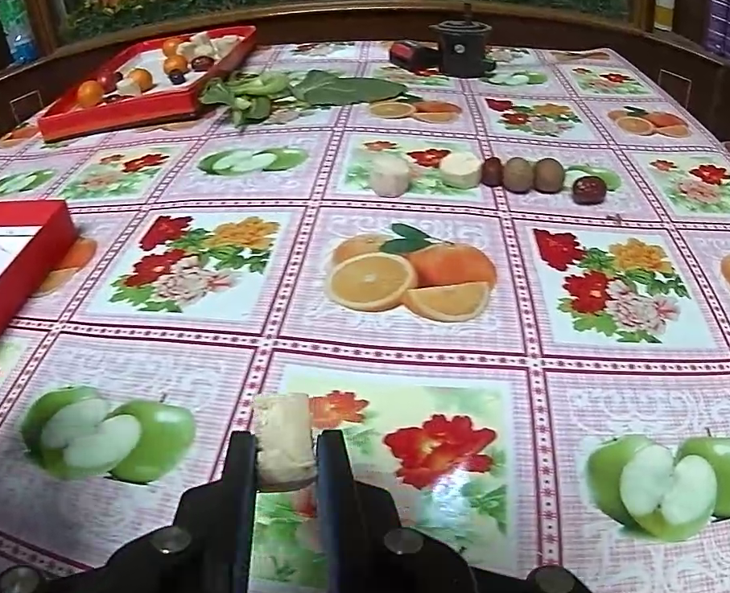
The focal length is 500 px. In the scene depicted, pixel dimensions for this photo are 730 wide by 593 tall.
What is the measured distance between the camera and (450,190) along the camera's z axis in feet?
1.067

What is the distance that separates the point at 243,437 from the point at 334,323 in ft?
0.401

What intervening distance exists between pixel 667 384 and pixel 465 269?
121mm

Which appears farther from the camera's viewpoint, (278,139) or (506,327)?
(278,139)

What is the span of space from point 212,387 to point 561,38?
134.0 cm

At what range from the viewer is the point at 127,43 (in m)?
1.185

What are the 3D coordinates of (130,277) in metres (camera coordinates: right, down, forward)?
(-0.133, -0.012, 0.261)

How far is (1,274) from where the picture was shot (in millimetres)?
222

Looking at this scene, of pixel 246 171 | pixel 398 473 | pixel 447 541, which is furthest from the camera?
pixel 246 171

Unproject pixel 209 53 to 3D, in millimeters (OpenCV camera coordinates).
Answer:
(-192, -325, 576)

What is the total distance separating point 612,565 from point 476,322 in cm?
12.6

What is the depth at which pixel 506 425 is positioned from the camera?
0.187 meters

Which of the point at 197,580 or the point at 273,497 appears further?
the point at 273,497

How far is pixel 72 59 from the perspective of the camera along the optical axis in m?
1.184

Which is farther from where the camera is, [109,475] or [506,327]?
[506,327]

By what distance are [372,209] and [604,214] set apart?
6.17 inches

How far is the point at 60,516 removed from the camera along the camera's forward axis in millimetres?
150

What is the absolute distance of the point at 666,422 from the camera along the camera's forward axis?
0.182m

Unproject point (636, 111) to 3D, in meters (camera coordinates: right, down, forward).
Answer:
(0.290, -0.192, 0.437)

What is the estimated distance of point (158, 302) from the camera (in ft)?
0.798

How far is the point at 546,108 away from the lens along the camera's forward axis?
45.3 centimetres

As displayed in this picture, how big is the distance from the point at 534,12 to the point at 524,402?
1.282m

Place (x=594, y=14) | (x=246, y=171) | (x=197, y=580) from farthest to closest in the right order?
(x=594, y=14) → (x=246, y=171) → (x=197, y=580)
